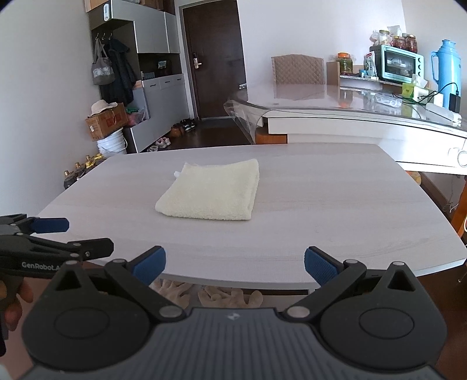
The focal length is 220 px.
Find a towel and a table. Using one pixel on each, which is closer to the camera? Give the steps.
Towel: pixel (211, 190), depth ≈ 33.1 cm
Table: pixel (335, 210), depth ≈ 27.9 cm
Depths: 27.9 < 33.1
Closer to the camera: table
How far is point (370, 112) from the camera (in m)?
0.422
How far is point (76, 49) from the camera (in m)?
1.372
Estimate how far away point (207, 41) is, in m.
2.866
